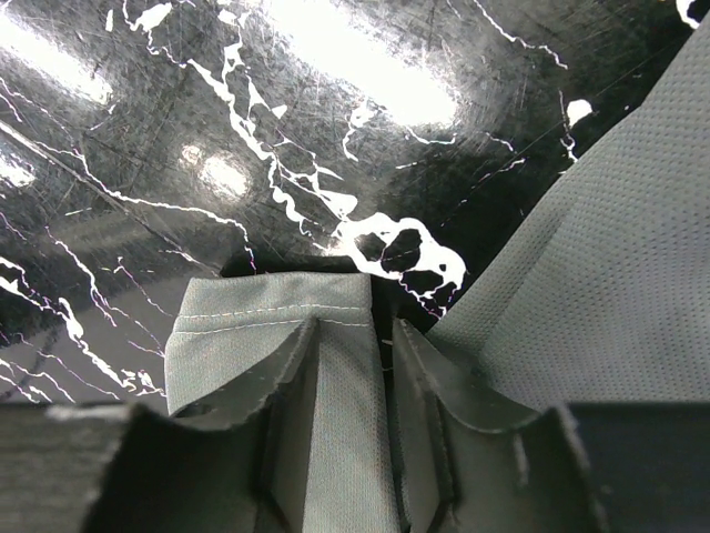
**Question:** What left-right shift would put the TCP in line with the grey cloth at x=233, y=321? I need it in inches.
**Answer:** left by 1.7 in

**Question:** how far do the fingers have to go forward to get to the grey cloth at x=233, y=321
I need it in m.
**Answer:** around 0.007 m

